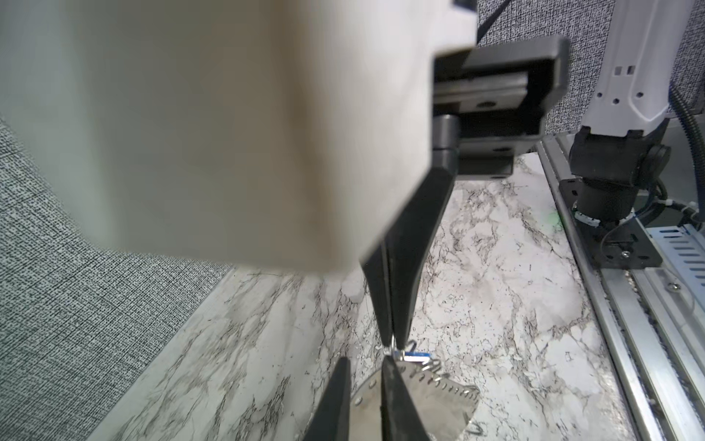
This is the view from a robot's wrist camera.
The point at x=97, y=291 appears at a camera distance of 45 cm.
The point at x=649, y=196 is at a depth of 31 cm.
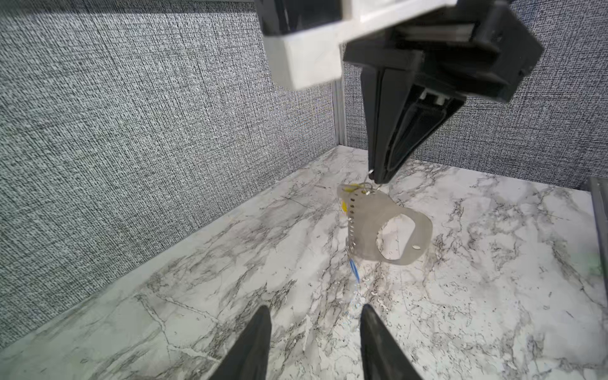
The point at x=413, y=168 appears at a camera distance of 66 cm.
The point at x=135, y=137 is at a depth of 46 cm.
